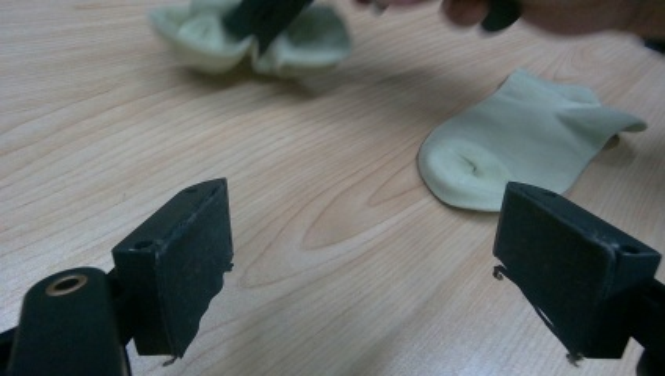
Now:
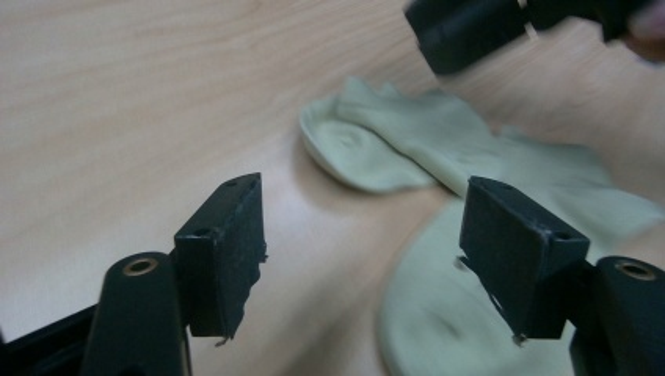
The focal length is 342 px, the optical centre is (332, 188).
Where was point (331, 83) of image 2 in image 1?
[380, 33]
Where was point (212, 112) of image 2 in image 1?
hidden
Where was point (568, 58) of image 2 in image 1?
[578, 39]
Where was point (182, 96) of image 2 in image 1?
hidden
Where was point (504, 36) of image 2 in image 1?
moved
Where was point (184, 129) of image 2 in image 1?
hidden
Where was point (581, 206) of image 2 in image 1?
[578, 120]
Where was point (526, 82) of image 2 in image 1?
[539, 50]
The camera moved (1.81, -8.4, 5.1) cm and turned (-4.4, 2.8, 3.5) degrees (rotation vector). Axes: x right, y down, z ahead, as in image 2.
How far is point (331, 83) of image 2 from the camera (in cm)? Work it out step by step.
Match in image 1: (380, 33)
Lens distortion: small
Without the rotation = (380, 33) rotated by (4.4, -2.8, -3.5) degrees = (354, -1)
Parallax in y = -1 - 83 = -84 px
Pixels from centre = -1 - 188 = -189 px
Depth = (focal length * move down - pixels from centre * move ahead) / parallax = (342 * (-8.4) - (-189) * 5.1) / (-84) = (-2872.8 - (-963.9)) / (-84) = -1908.9 / (-84) = 22.7 cm
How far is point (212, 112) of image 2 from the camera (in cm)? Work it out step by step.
Match in image 1: hidden, so can't triangulate
Estimated depth: about 18.7 cm
